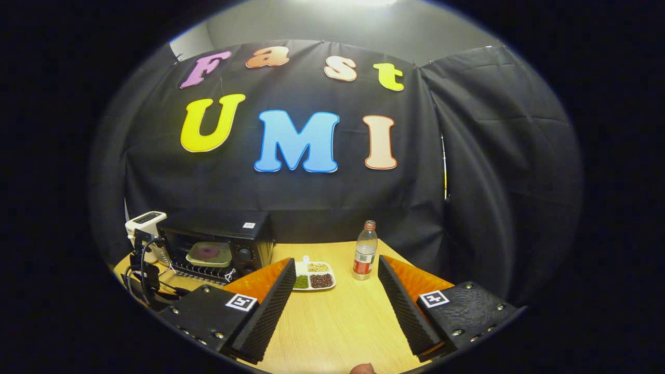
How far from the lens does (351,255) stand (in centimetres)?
60.6

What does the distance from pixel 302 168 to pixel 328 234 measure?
33.6 centimetres

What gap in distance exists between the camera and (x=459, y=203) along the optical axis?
69.9 cm

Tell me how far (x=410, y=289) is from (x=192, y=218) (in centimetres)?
59.5

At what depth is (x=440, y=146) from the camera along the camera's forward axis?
30.74 inches

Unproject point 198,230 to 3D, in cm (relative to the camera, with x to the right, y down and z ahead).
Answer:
(-35.4, 11.8, 31.6)

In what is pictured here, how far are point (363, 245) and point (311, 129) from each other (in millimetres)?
537

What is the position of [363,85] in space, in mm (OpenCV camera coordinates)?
(152, -614, 695)

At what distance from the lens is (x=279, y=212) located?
0.65 meters

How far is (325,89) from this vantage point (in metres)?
0.65

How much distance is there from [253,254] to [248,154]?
0.46 metres

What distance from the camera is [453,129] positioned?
0.70 meters

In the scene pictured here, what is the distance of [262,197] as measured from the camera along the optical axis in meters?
0.63

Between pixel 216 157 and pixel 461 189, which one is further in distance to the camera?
pixel 461 189

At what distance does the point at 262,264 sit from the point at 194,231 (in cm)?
20.6

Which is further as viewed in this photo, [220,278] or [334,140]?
[334,140]

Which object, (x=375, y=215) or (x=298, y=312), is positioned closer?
(x=298, y=312)

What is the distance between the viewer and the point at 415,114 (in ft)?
2.55

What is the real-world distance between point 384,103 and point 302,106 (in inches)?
16.75

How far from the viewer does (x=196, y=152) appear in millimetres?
537

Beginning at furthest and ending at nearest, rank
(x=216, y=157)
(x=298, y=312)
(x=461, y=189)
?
(x=461, y=189), (x=216, y=157), (x=298, y=312)

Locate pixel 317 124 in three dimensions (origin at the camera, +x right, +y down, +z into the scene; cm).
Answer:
(-6.9, -31.7, 65.2)

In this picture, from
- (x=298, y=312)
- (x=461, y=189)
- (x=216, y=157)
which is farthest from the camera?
(x=461, y=189)
